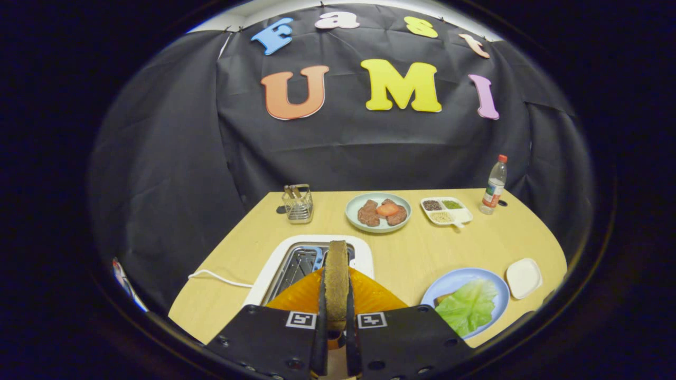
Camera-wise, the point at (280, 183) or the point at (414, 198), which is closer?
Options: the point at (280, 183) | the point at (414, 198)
the point at (414, 198)
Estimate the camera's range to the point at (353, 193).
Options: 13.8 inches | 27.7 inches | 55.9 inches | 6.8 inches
27.7 inches
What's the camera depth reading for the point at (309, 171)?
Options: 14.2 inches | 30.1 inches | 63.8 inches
30.1 inches
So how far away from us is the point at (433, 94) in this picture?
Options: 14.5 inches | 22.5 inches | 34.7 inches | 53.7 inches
22.5 inches
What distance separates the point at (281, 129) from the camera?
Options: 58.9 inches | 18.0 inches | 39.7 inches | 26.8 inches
26.8 inches
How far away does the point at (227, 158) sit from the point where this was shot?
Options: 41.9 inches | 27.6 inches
27.6 inches
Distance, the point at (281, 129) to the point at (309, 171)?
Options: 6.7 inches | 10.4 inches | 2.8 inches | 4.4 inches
10.4 inches
